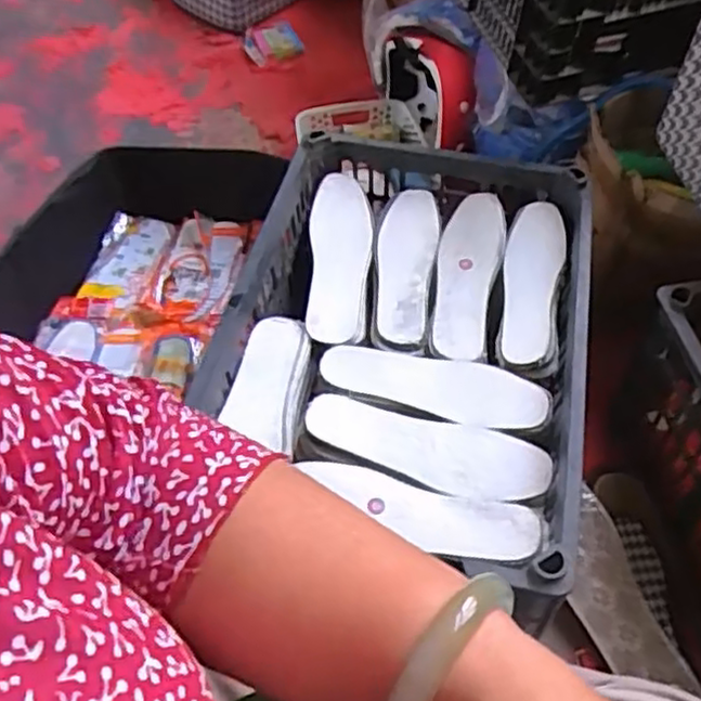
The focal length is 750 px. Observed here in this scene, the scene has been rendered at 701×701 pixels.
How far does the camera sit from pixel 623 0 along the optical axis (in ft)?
2.573

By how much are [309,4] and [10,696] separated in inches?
62.94

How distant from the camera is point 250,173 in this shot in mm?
1015

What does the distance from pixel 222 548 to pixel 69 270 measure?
39.64 inches

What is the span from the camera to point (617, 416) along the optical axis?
0.895 metres

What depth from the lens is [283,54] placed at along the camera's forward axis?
4.880 feet

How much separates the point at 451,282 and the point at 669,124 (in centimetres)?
29.8

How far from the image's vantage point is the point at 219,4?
5.268 feet

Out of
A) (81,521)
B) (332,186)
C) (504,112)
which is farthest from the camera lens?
(504,112)

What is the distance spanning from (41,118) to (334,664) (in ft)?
4.465

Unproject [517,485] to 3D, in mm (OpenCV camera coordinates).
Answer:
(149, 118, 669)

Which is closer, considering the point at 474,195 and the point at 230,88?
the point at 474,195

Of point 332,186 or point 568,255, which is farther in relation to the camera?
point 332,186

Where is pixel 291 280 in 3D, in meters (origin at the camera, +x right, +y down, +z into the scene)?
(-0.069, -0.086, 0.900)

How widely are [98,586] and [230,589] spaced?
6.1 cm

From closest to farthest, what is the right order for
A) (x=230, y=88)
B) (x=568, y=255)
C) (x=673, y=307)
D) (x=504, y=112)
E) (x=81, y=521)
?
(x=81, y=521) < (x=673, y=307) < (x=568, y=255) < (x=504, y=112) < (x=230, y=88)

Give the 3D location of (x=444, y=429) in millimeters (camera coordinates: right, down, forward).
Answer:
(91, 73, 716)

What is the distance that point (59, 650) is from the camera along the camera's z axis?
0.228 metres

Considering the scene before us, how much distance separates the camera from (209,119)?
1360 millimetres

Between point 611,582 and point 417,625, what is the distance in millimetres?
603

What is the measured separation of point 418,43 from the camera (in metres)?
1.169

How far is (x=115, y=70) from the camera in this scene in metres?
1.513

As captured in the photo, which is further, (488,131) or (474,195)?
(488,131)
